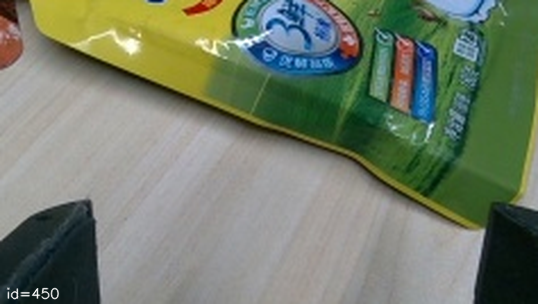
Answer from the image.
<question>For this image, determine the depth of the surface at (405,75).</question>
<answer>Roughly 15.9cm.</answer>
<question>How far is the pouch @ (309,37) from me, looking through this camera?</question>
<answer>Roughly 16.0cm.</answer>
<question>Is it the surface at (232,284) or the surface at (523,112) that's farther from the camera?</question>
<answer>The surface at (523,112).</answer>
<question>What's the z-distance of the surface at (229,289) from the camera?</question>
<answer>Roughly 12.6cm.</answer>
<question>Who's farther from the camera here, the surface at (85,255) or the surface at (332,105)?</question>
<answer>The surface at (332,105).</answer>
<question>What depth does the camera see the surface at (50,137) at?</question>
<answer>Roughly 14.8cm.</answer>
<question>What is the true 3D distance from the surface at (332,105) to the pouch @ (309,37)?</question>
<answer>Roughly 2.6cm.</answer>
